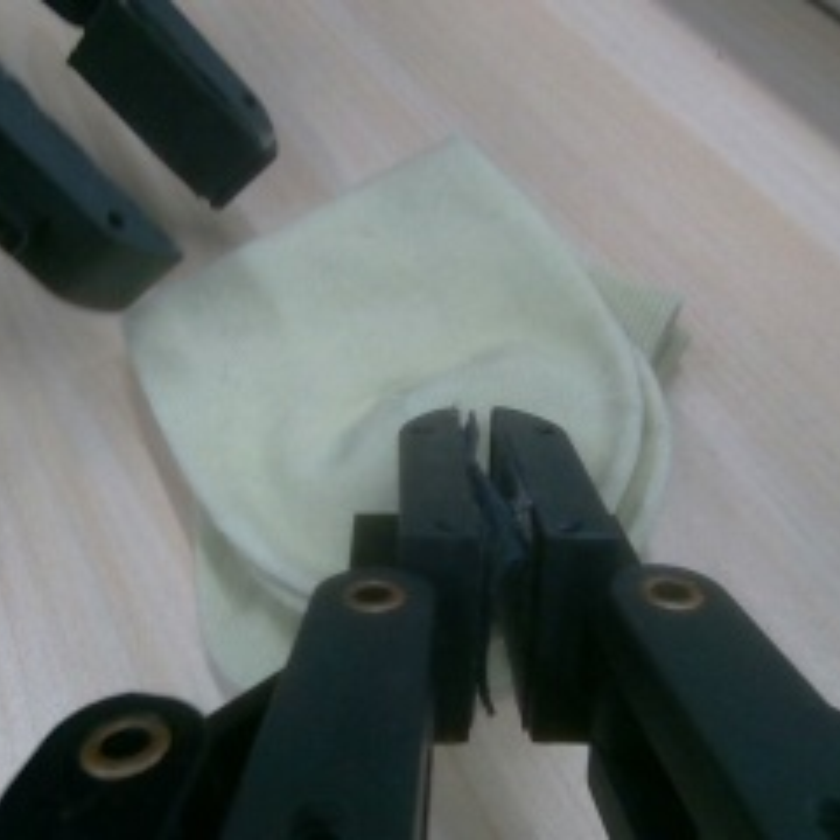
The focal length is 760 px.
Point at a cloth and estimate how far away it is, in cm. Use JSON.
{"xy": [407, 306], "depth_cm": 13.3}
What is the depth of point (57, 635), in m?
0.13
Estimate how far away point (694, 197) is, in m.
0.17
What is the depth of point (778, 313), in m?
0.15
